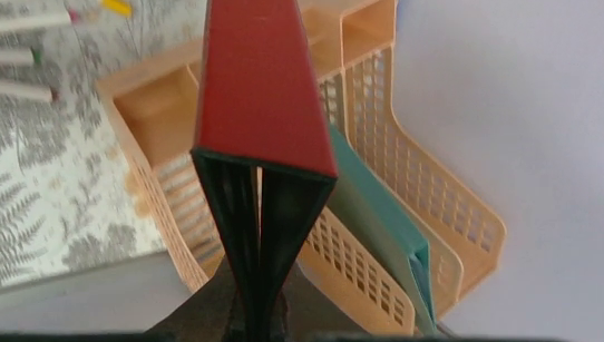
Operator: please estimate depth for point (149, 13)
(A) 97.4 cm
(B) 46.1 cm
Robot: B
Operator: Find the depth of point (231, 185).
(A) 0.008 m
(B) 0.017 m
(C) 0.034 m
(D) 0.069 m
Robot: D
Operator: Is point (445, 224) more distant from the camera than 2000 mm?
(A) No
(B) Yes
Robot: A
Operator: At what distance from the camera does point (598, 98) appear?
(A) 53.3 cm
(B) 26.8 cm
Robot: A
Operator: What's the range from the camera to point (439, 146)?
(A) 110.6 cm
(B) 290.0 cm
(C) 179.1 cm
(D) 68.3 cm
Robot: D
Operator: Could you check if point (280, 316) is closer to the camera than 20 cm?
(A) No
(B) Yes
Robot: B
